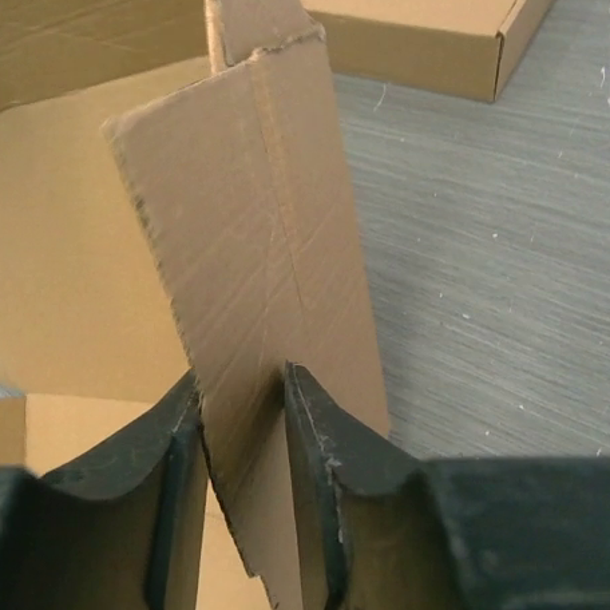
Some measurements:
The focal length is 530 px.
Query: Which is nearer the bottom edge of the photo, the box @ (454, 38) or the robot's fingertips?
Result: The robot's fingertips
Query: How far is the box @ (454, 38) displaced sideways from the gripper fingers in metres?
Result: Right: 0.146 m
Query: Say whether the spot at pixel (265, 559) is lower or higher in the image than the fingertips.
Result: Lower
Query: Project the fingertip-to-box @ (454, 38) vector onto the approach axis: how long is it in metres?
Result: 0.305 m
